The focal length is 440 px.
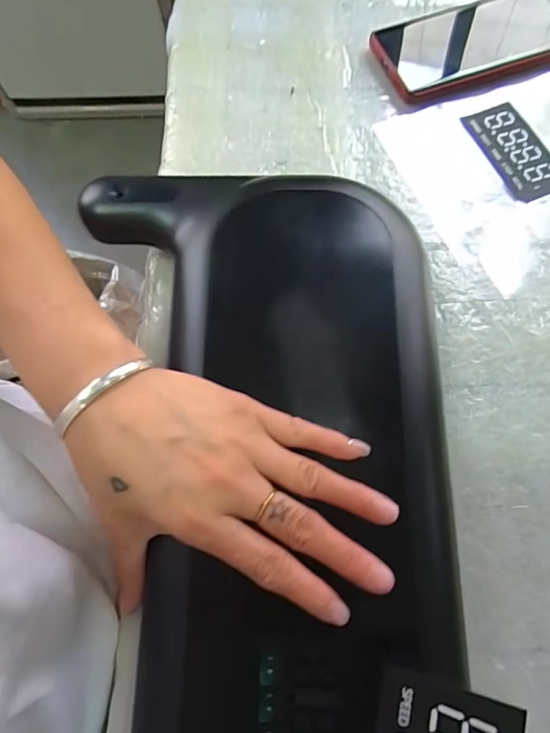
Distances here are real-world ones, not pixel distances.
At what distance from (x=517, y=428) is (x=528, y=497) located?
1.69 inches

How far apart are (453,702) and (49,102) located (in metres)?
1.866

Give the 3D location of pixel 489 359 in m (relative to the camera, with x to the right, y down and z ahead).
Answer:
(0.143, -0.003, 0.287)

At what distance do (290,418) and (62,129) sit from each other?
1756mm

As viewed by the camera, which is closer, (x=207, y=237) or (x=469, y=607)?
(x=469, y=607)

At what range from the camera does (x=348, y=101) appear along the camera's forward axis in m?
0.384

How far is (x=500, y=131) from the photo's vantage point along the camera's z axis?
14.38 inches

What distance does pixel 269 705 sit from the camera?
0.619 ft

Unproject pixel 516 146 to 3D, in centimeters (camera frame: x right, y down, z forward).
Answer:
(19.2, -17.1, 35.8)

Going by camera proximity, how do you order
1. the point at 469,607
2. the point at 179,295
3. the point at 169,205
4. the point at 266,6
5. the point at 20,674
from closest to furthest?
the point at 20,674 → the point at 469,607 → the point at 169,205 → the point at 179,295 → the point at 266,6

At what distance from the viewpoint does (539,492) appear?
0.829 ft

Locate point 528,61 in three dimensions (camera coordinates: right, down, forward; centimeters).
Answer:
(21.4, -25.2, 38.7)

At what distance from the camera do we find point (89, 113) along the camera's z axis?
1.576 meters

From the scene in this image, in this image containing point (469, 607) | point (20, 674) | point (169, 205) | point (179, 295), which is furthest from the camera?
point (179, 295)

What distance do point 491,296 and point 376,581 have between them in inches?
8.39

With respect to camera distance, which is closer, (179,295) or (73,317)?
(73,317)

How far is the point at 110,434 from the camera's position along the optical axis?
20.0 centimetres

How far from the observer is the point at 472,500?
0.252 meters

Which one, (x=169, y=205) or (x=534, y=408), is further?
(x=169, y=205)

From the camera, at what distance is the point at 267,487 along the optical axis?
0.203m

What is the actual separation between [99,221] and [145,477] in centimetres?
19.1

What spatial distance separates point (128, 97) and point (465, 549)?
1686 mm

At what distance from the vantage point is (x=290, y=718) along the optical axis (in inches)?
7.24
